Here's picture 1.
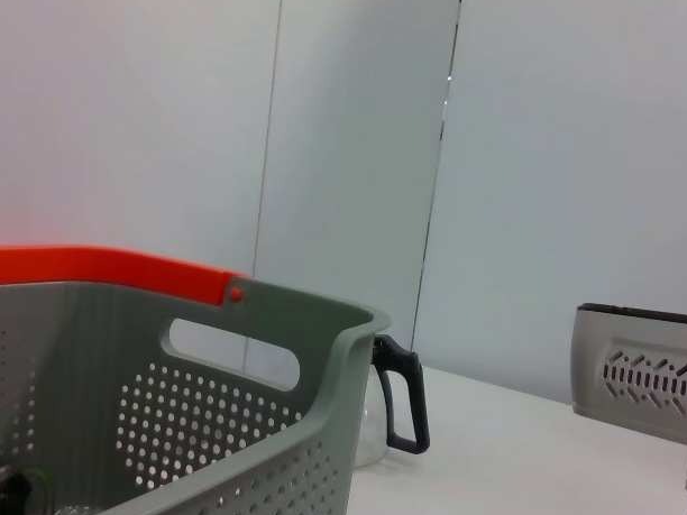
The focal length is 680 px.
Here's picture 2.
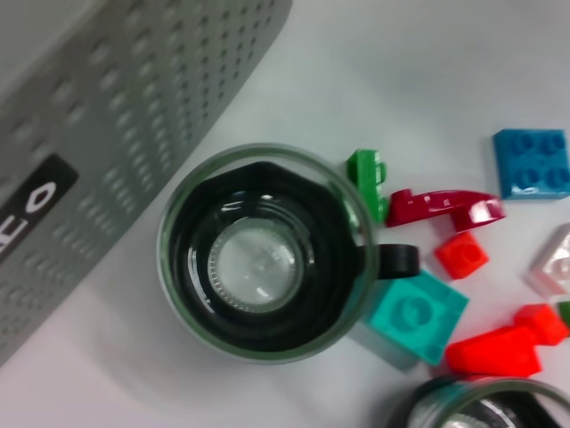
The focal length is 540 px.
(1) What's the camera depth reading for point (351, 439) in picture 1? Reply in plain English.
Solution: Point (351, 439) in picture 1 sits 13.6 inches from the camera.
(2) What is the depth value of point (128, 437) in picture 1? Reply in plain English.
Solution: Seen from the camera, point (128, 437) in picture 1 lies at a depth of 18.4 inches.
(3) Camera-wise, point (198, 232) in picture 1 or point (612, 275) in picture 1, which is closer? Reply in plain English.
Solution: Between point (198, 232) in picture 1 and point (612, 275) in picture 1, the one more in the foreground is point (198, 232) in picture 1.
